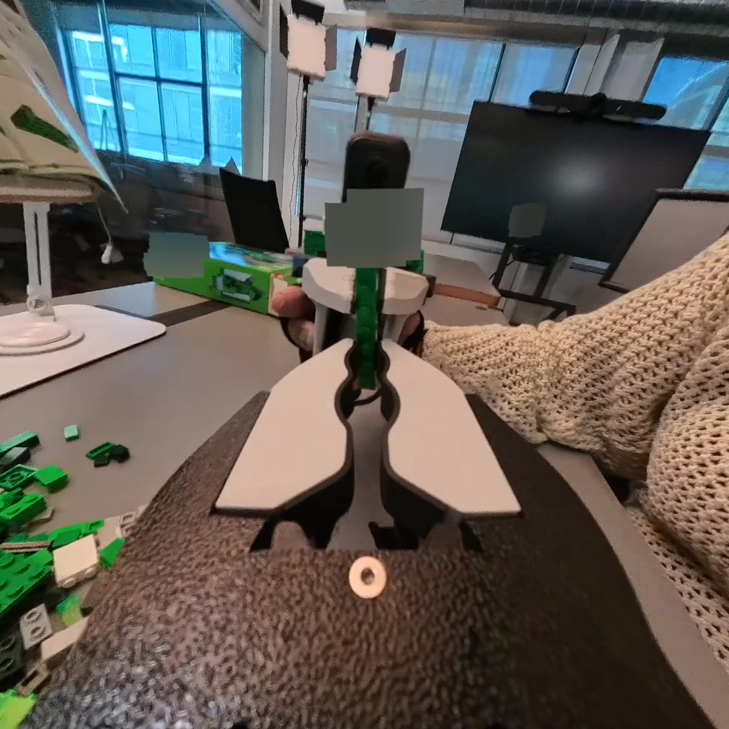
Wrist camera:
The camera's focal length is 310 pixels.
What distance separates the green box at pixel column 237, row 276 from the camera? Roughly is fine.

About 54 cm

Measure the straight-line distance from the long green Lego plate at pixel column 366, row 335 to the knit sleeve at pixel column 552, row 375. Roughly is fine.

About 28 cm

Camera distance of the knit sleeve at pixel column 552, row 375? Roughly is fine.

About 33 cm

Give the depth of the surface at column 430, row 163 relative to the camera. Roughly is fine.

About 387 cm

